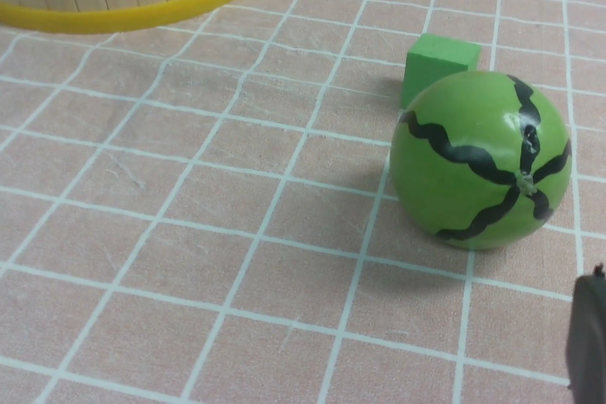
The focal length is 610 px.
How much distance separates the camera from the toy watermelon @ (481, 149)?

9.1 inches

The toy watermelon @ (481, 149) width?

2.8 inches

